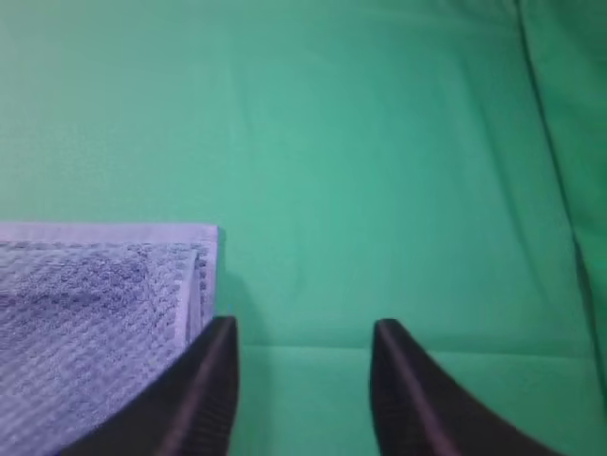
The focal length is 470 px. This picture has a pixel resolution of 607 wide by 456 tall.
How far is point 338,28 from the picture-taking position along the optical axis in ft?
1.413

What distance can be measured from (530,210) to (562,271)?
0.057m

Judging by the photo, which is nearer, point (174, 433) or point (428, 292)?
point (174, 433)

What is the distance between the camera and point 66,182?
0.350 m

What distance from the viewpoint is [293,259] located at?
0.363 metres

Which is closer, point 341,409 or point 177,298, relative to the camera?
point 177,298

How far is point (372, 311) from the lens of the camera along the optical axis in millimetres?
362

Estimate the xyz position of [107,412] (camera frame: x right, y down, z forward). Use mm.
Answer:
(-117, 118, 286)

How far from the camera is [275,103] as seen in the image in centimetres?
39.8

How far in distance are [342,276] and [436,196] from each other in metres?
0.110

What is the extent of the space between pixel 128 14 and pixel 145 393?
0.392 m

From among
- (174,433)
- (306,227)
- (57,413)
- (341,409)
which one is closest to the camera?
(174,433)

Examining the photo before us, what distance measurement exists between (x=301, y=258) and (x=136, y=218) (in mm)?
127

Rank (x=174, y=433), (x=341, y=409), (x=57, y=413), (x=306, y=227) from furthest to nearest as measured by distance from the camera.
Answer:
1. (x=306, y=227)
2. (x=341, y=409)
3. (x=57, y=413)
4. (x=174, y=433)

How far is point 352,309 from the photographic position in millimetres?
360

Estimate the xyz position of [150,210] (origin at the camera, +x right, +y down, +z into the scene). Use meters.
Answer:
(-0.115, -0.005, 0.355)

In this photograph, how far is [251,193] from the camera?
1.223 ft

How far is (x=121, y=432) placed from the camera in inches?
2.78

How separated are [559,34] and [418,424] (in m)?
0.454

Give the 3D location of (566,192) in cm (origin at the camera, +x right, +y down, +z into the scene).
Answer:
(23.2, -2.2, 41.5)

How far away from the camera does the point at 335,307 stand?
0.358m

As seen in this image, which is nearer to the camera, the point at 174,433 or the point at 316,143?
the point at 174,433

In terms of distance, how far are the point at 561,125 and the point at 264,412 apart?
34.9 centimetres
